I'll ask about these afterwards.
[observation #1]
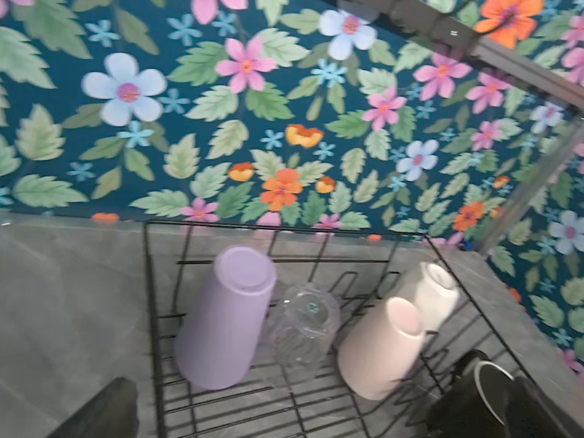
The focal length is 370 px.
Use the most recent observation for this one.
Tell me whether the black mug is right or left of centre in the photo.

right

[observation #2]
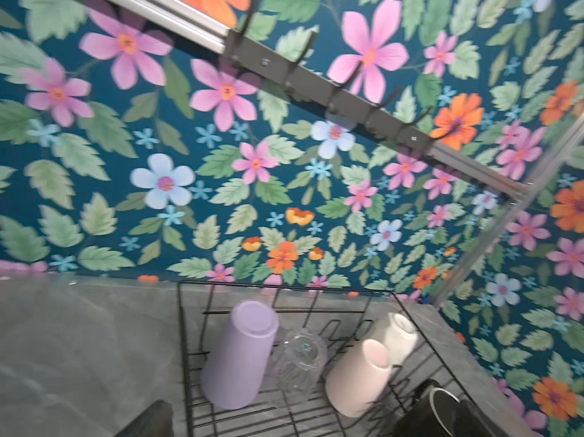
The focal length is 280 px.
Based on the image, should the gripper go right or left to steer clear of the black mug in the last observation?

left

